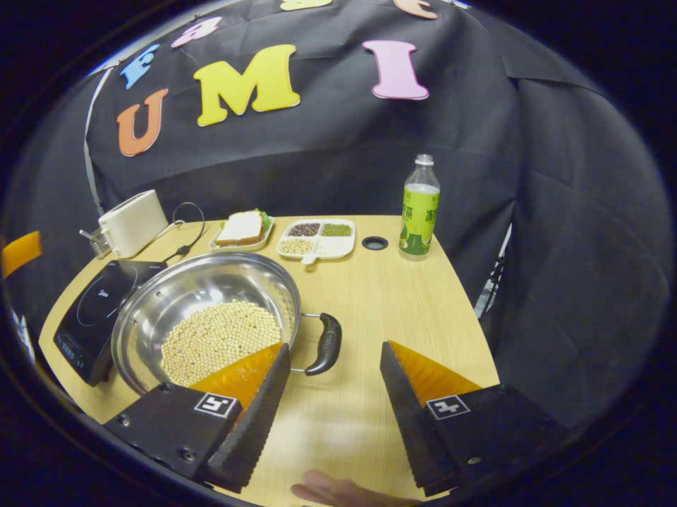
1. Depth estimate for the surface at <244, 403>, please. Give it in cm. Just the number.
6.9
2. Do you think the surface at <270, 396> or the surface at <468, 190> is closer to the camera?
surface at <270, 396>
3. Work out how far the surface at <336, 410> is from the camera's viewpoint. Give it in cm. Just the number.
18.7
4. What's the distance from my viewpoint to the surface at <264, 362> (cm)? Just the number.
10.9
5. Work out how far the surface at <270, 396> is from the surface at <264, 362>. Give it in cm. Just the number.
2.6
